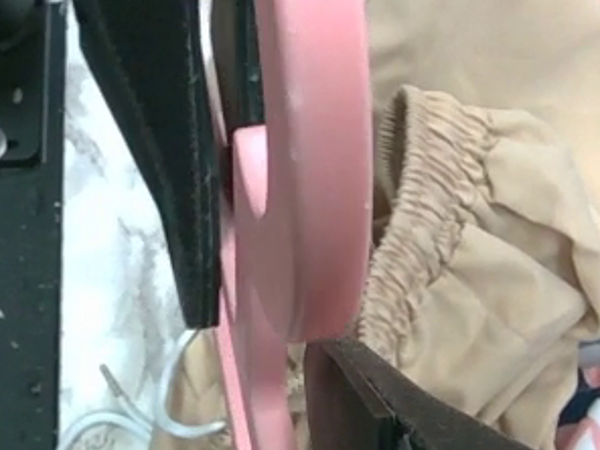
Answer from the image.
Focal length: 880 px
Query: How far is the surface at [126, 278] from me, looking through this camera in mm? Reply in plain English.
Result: It's roughly 459 mm from the lens.
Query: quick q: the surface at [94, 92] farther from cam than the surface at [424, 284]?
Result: Yep
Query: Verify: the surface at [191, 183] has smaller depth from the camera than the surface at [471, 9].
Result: Yep
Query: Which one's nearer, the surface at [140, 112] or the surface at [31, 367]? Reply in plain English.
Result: Looks like the surface at [140, 112].
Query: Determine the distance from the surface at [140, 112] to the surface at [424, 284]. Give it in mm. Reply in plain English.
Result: Looks like 216 mm.
